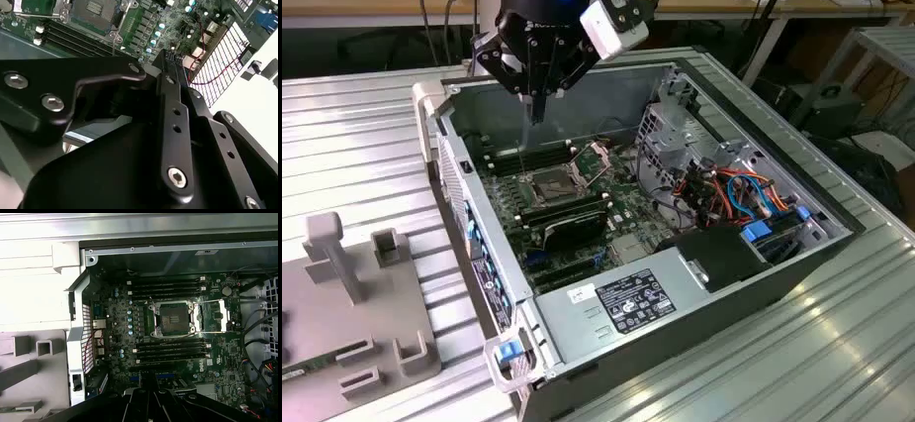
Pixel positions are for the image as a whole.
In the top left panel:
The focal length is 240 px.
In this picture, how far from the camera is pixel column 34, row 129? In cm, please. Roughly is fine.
Approximately 7 cm.
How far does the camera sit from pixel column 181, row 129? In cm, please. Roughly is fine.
Approximately 9 cm.
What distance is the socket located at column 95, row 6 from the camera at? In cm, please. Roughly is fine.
Approximately 32 cm.
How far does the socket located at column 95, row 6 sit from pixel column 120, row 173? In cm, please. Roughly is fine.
Approximately 30 cm.
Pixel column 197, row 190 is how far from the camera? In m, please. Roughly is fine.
Approximately 0.08 m.
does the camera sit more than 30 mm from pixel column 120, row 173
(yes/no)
Yes.
